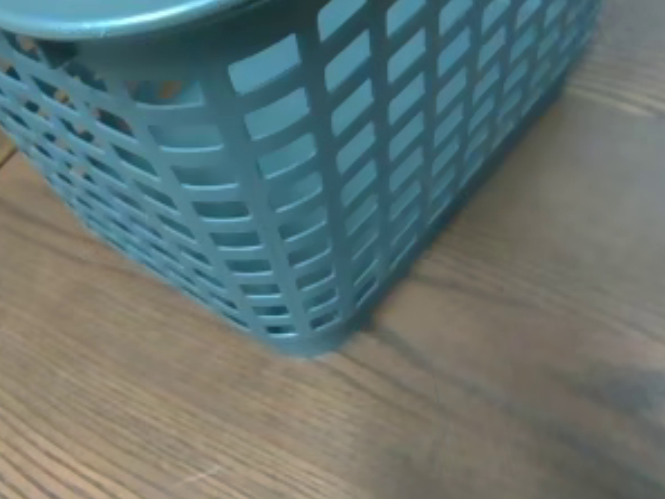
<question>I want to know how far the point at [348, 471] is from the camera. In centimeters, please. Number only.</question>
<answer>39.5</answer>
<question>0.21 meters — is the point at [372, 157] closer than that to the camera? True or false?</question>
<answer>False</answer>
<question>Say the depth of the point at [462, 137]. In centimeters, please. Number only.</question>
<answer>40.4</answer>
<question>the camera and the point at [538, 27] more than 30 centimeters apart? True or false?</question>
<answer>True</answer>
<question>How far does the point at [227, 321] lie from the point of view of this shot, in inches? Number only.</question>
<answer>17.0</answer>
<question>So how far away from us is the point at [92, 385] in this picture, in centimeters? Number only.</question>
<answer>45.4</answer>
